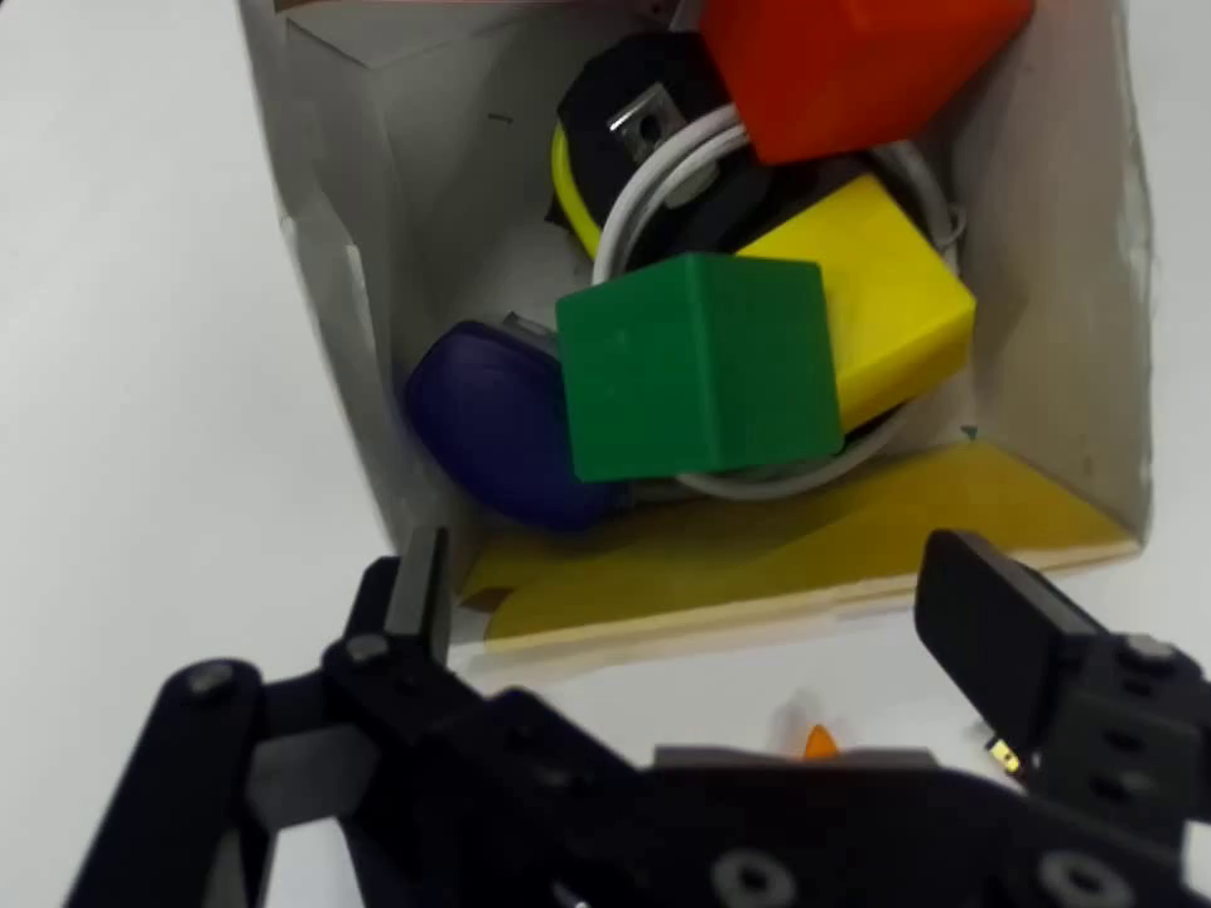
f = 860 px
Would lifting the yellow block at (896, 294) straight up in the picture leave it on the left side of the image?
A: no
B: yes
A

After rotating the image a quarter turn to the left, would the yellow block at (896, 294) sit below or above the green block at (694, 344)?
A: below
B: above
B

